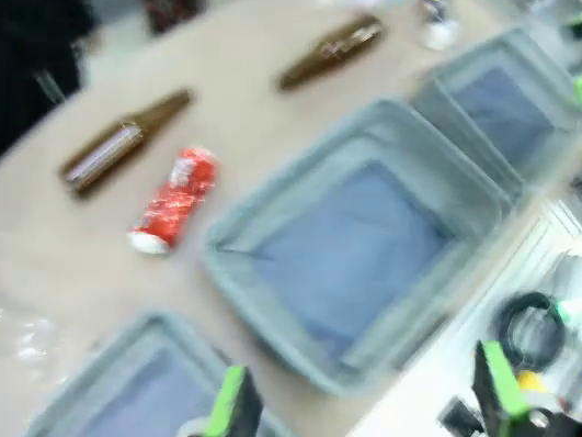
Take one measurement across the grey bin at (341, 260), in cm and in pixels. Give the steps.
Actual size ≈ 22.4 cm
Opposite edges: (285, 168), (438, 321)
Size in the image = √((438 − 285)² + (321 − 168)²) = 216 px
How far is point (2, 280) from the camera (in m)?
0.364
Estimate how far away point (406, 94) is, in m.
0.569
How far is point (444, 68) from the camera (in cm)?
49.8
